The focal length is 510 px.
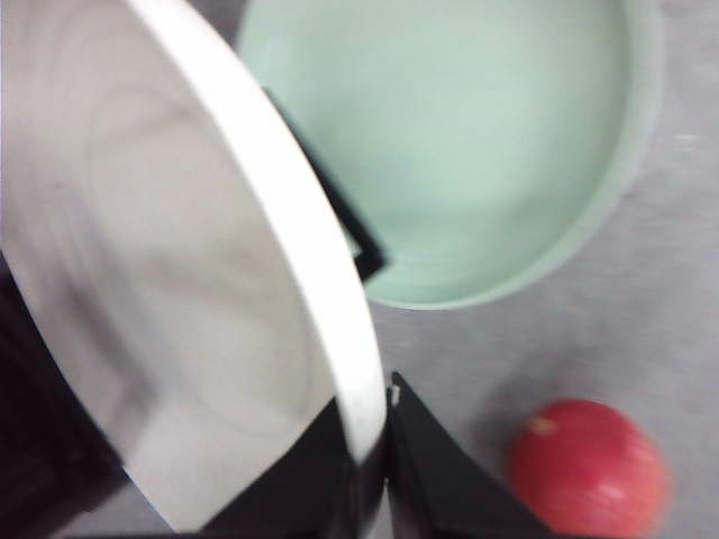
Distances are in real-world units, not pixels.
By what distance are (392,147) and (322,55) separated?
2.46 inches

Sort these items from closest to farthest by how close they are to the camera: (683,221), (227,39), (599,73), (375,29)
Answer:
(599,73) < (375,29) < (227,39) < (683,221)

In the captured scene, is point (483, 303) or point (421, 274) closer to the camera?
point (421, 274)

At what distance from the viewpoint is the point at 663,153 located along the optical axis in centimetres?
44.8

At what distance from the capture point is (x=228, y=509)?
0.07 m

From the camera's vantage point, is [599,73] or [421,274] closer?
[599,73]

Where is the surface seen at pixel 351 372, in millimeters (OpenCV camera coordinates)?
(-4, 17, 84)

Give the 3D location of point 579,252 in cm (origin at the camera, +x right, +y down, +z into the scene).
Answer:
(15.5, -1.2, 38.7)

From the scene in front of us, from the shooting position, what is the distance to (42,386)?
230mm

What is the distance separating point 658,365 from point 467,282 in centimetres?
20.8

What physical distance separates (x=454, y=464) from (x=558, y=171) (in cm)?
18.3

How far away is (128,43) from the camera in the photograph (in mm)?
119

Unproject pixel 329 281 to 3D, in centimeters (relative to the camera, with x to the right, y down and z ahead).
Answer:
(-0.7, 0.2, 7.8)

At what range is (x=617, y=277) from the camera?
0.39 m

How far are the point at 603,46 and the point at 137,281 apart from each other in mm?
202

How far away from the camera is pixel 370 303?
1.059ft

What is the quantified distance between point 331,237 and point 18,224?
189mm

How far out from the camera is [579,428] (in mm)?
278

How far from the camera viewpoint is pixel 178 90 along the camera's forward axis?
0.12 metres

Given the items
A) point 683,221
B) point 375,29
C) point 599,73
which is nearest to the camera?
point 599,73

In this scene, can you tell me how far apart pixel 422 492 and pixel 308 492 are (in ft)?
0.06

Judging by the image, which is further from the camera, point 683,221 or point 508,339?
point 683,221

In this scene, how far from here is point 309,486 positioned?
0.08m
